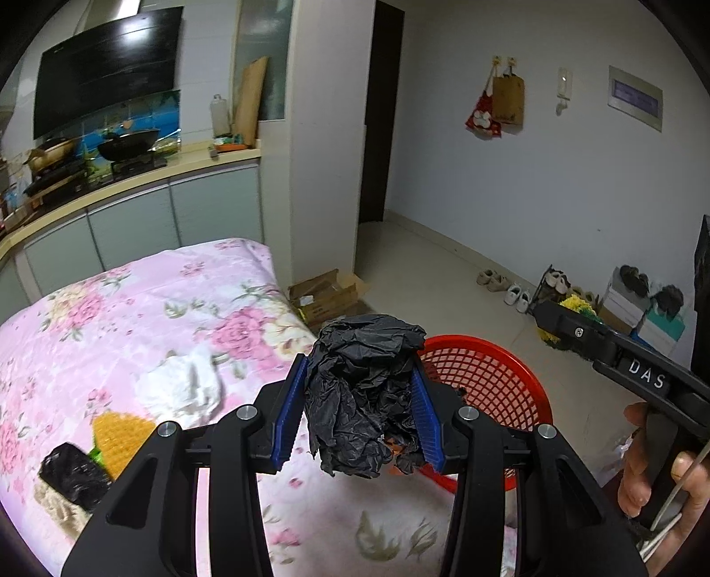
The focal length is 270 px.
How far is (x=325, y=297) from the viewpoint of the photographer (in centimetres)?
106.9

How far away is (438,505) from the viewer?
0.506 ft

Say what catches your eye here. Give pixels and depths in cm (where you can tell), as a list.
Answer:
- yellow mesh sponge (121,436)
- crumpled black plastic bag (361,394): 10.2 cm

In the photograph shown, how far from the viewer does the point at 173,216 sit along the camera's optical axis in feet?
2.799

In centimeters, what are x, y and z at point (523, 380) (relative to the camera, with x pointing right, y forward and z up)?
(21.5, 28.9, -10.8)

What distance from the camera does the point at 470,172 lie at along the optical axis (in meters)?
1.665

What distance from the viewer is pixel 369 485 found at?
0.166m

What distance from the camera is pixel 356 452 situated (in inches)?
3.54

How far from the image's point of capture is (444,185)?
1879 millimetres

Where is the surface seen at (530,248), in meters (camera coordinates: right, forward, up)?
(1.167, 1.522, 0.309)

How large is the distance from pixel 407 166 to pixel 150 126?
1.906 meters

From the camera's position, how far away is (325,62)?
0.652 metres

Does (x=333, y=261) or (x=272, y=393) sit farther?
(x=333, y=261)

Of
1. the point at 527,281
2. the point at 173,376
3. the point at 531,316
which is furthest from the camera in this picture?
the point at 527,281

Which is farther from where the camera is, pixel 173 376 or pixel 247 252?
pixel 247 252

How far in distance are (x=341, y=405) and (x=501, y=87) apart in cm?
190.2

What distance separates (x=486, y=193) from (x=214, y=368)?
6.305 feet

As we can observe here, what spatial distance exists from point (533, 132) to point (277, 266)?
5.518 feet
